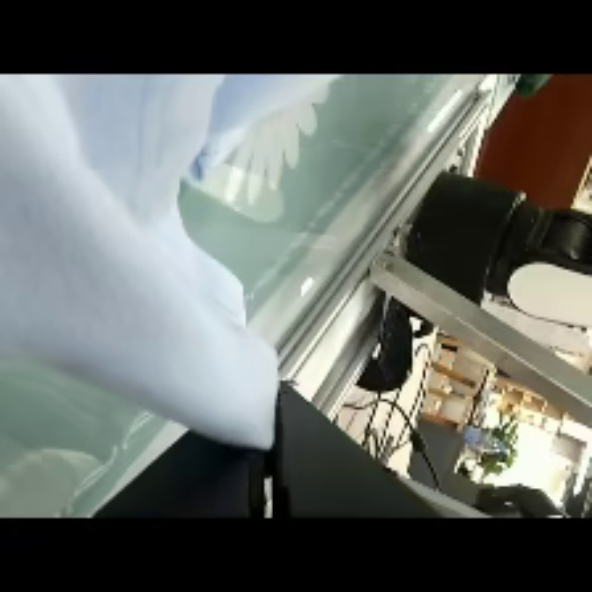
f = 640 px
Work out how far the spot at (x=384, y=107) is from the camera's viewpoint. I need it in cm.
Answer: 42.1 cm
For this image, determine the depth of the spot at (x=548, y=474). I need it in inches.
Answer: 132.2 in
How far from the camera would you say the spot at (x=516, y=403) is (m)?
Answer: 3.373 m
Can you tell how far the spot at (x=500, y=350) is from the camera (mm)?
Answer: 431 mm
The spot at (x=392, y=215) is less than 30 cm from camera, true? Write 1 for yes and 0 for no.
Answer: 0
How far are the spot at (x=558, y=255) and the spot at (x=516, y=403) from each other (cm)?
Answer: 311.8 cm
